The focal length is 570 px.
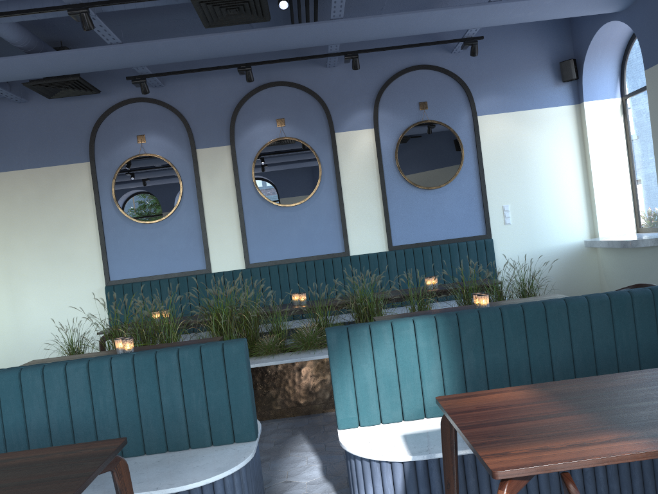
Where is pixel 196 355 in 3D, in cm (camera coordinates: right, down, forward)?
(-65, 53, 278)

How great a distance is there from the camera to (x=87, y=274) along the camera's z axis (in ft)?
22.9

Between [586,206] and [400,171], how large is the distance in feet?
7.83

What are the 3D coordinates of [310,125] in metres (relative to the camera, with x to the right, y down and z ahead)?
(-0.23, -1.50, 7.04)

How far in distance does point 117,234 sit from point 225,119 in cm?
194

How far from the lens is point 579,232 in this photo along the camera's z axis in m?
7.14

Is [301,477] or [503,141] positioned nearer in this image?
[301,477]

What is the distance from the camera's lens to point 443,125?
278 inches

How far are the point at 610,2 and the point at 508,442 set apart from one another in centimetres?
557

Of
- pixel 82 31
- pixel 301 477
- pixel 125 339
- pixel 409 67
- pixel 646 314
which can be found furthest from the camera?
pixel 409 67

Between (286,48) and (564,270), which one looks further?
(564,270)

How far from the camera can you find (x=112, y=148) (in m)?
6.98

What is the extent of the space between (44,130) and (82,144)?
49 centimetres

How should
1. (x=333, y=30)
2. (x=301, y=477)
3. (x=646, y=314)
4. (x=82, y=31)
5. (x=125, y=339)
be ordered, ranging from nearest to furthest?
(x=646, y=314), (x=301, y=477), (x=125, y=339), (x=333, y=30), (x=82, y=31)

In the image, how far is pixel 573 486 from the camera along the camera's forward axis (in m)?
1.41

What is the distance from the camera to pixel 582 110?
23.2ft

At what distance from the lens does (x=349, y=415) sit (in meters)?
2.81

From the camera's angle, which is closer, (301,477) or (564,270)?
(301,477)

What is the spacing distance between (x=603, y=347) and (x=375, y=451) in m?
1.28

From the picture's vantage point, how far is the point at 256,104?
23.0 feet

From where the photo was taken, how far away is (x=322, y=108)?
7037 millimetres

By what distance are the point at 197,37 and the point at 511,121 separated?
3.93 m

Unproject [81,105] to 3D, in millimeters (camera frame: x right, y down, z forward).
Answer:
(-3025, -1722, 6959)
